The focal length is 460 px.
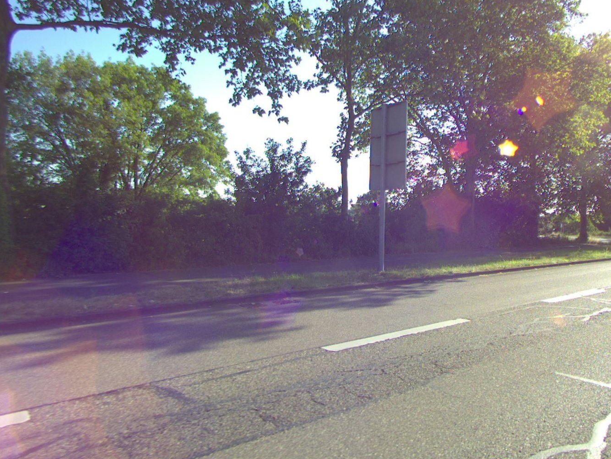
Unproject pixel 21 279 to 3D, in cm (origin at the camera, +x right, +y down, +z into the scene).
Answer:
(-629, 106, 1055)

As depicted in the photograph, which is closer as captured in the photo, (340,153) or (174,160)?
(340,153)

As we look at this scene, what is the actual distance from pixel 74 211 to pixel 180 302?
561 cm

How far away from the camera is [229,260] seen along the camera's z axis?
15091mm

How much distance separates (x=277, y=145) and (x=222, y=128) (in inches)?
1379

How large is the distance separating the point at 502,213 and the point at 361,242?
55.8ft

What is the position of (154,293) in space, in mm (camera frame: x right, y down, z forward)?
(-2827, 1153, 8772)

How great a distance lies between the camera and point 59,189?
1271 centimetres

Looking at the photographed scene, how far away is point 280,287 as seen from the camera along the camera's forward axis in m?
9.85

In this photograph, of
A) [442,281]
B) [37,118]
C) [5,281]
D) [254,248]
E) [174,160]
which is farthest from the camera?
[174,160]

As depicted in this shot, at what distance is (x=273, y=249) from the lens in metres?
16.9

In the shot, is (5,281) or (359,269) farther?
(359,269)

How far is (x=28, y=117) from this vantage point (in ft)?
147

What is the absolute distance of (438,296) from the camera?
9.44m

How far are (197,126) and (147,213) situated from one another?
37156 millimetres

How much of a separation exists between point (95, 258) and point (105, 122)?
3464cm

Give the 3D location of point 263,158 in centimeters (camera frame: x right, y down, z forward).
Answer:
(-187, -311, 2074)

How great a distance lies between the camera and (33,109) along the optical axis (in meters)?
41.5

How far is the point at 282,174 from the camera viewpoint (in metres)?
20.2

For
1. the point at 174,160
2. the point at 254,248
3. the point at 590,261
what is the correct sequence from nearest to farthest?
the point at 254,248, the point at 590,261, the point at 174,160

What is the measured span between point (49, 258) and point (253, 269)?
5.12 m

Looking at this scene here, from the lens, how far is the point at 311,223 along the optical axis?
19620 mm
